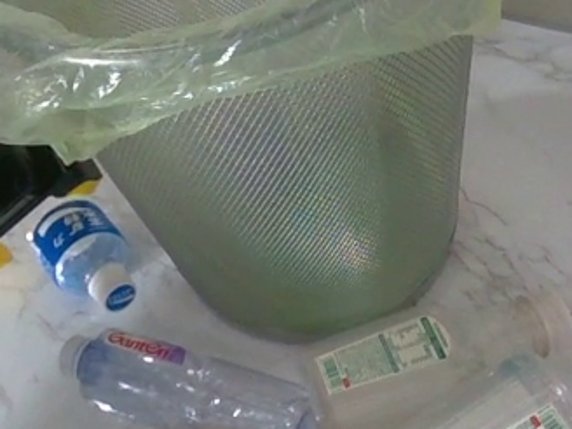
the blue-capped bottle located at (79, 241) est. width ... 6.1 centimetres
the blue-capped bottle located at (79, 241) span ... 9.4 centimetres
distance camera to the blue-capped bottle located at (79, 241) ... 50.8 centimetres
